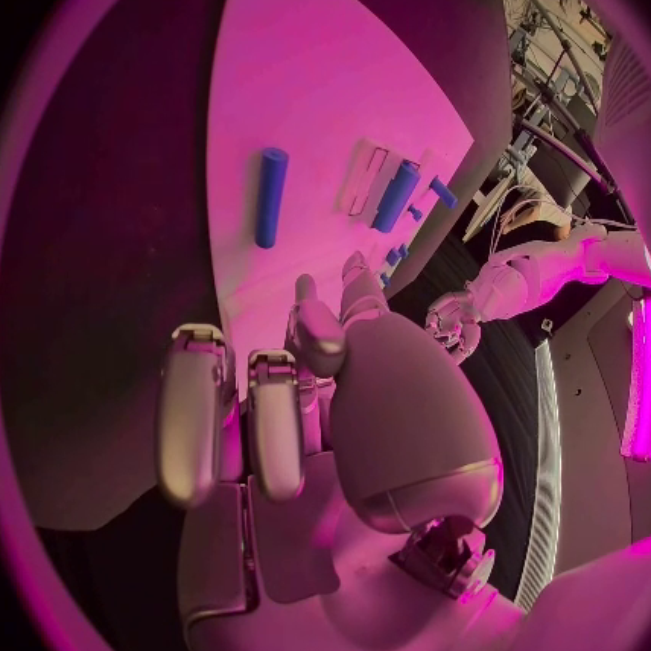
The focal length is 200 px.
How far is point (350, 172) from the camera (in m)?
0.147
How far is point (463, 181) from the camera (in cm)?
38.2
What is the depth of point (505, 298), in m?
0.327
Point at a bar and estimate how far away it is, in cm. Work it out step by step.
Pixel: (271, 196)
Edges: (260, 247), (276, 148)
Size in the image = sqrt((276 - 260)^2 + (247 - 148)^2) = 100 px
Physical size ≈ 5.0 cm
Distance = focal length * physical size / size in the image = 200 * 5.0 / 100 = 10.0 cm
